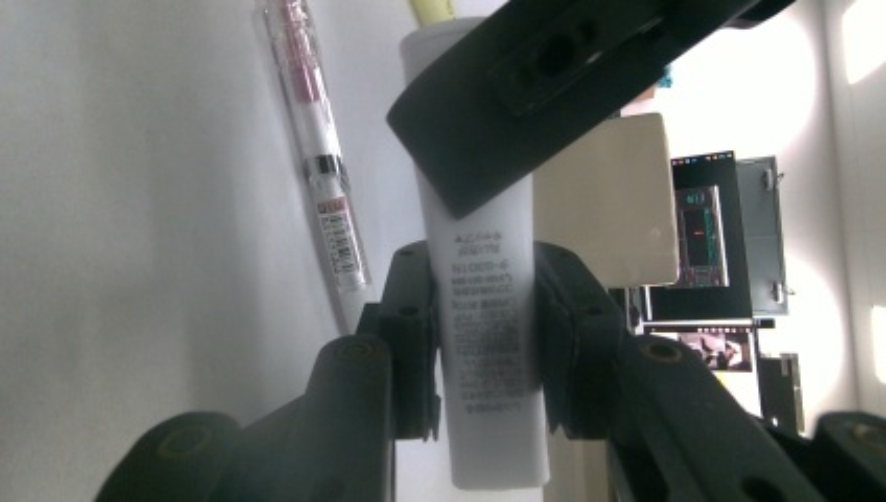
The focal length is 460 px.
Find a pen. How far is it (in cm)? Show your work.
Location: (287, 21)
Endpoints: (303, 167), (340, 158)
Size in the image = √((340 - 303)² + (167 - 158)²) = 38 px
Real size ≈ 1.1 cm
Depth = focal length × real size / size in the image = 460 × 1.1 / 38 = 13.3 cm
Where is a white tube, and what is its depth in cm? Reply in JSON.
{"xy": [481, 243], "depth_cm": 8.1}
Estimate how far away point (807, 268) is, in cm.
271.3
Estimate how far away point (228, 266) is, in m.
0.109
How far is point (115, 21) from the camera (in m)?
0.089
